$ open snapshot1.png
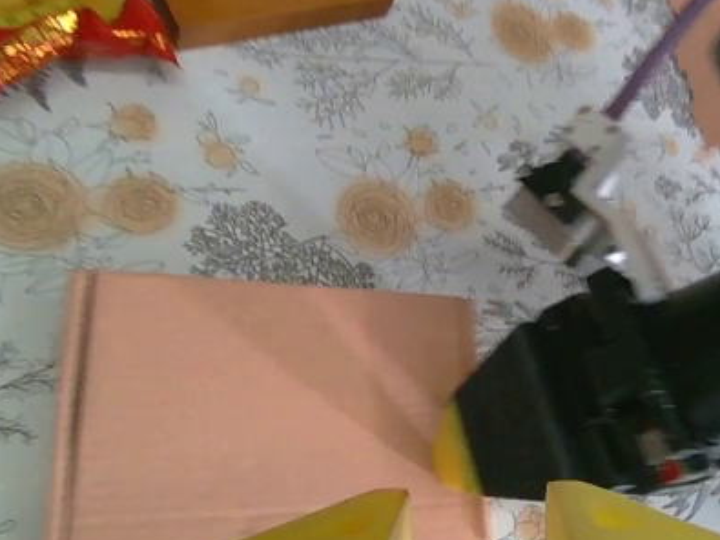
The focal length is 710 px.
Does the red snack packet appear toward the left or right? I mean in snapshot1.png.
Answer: Left
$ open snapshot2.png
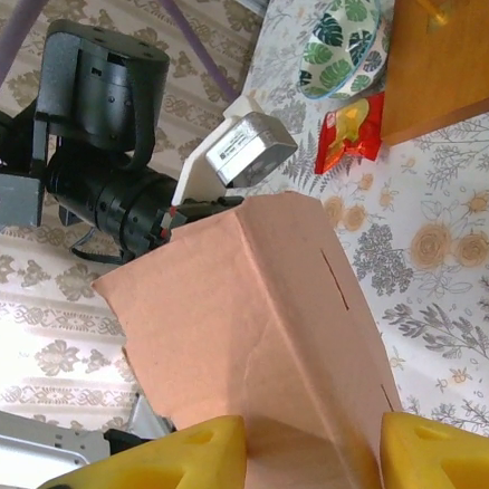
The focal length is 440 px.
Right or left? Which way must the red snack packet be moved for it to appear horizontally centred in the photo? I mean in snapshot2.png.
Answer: Left
